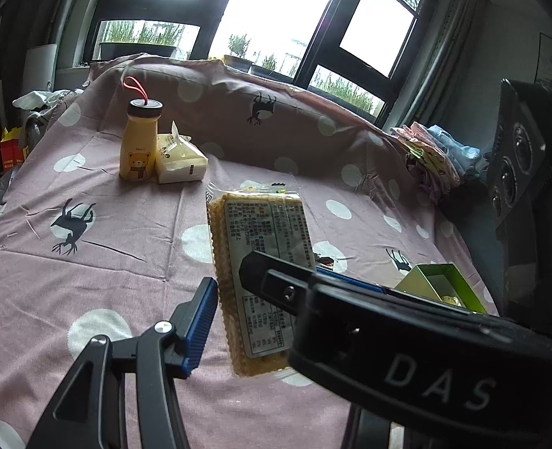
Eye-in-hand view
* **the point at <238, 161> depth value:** 0.535 m
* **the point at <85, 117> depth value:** 0.362 m
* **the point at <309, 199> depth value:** 0.508 m
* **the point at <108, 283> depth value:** 0.194 m
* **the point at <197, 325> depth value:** 0.081 m
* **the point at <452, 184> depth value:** 0.747 m
